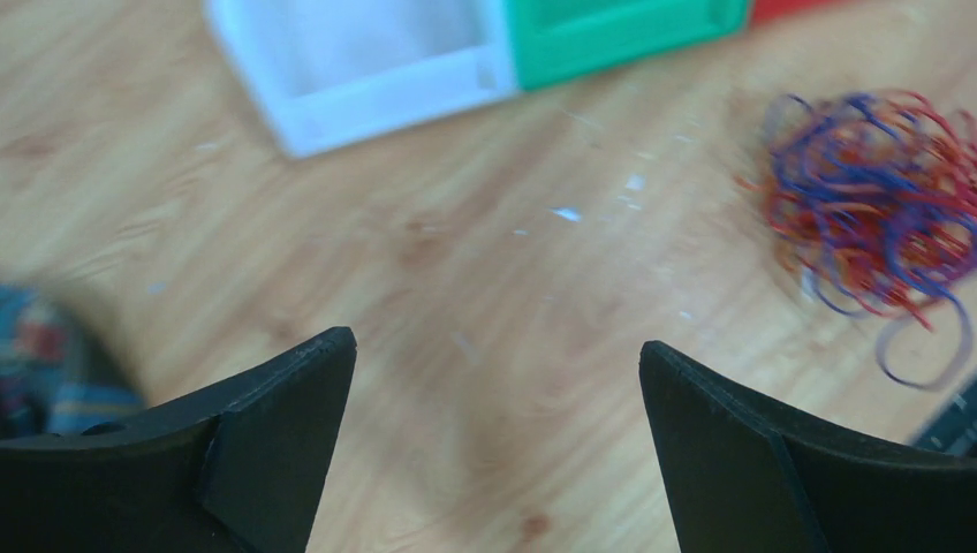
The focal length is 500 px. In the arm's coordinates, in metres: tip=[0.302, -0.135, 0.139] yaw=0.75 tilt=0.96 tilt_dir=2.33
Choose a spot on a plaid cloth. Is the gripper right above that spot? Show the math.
Plaid cloth: pixel (66, 391)
Spot straight below the gripper: (499, 335)
Error right in the picture ≈ -0.204 m
Error up in the picture ≈ -0.030 m
Picture right, in the arm's axes = (cos(yaw), sin(yaw)) = (cos(0.75), sin(0.75)) = (0.732, 0.682)
Picture up, in the arm's axes = (-sin(yaw), cos(yaw)) = (-0.682, 0.732)
Move = error right · picture right + error up · picture up = -0.204 · (0.732, 0.682) + (-0.030) · (-0.682, 0.732) = (-0.129, -0.161) m
New position = tip + move = (0.302, -0.135) + (-0.129, -0.161) = (0.173, -0.296) m
Distance to move = √((-0.129)² + (-0.161)²) = 0.206 m
Lined up (within 0.02 m)? 0.206 ≥ 0.02, so no
